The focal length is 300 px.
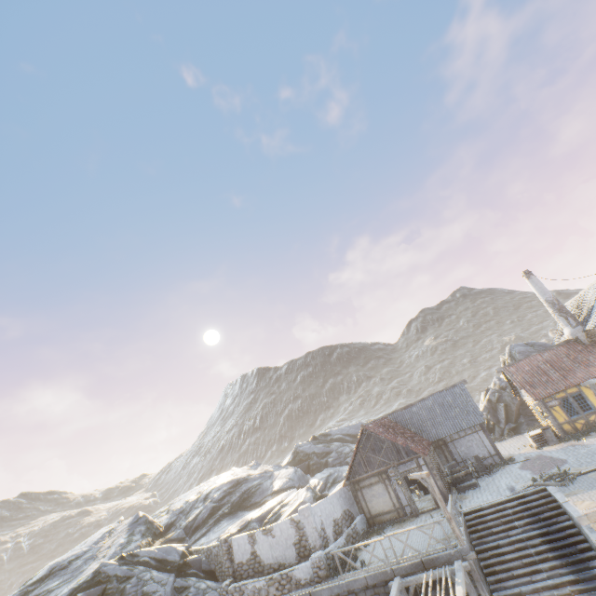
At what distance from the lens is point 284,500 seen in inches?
1027

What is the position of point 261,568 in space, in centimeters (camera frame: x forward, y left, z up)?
(1750, 216, -1589)

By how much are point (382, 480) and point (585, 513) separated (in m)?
11.0

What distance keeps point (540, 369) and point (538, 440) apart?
209 inches

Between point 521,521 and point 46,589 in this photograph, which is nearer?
point 521,521

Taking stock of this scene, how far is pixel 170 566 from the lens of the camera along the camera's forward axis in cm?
1862

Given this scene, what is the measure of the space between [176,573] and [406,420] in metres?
19.6

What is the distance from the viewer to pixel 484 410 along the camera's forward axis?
3156cm

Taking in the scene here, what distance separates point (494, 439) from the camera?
96.3 ft

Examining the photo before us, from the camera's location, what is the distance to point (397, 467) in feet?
65.6

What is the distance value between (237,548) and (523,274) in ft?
101

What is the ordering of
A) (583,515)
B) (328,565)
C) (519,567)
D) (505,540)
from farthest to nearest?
(328,565)
(505,540)
(519,567)
(583,515)

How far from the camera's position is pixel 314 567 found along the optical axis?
15359 millimetres

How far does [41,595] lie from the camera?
20203mm

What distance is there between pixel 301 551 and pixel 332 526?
2370 millimetres

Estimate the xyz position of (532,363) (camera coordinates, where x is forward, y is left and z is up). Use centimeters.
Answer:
(2406, -1891, -530)

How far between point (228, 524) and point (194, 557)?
20.7ft

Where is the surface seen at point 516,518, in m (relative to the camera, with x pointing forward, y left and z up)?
(14.80, -10.85, -10.94)

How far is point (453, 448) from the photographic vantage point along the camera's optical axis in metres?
23.3

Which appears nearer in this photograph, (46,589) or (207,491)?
(46,589)

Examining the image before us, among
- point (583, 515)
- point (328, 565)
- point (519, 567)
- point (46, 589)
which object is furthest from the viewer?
point (46, 589)

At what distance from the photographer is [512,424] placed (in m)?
29.2

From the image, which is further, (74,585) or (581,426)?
(581,426)
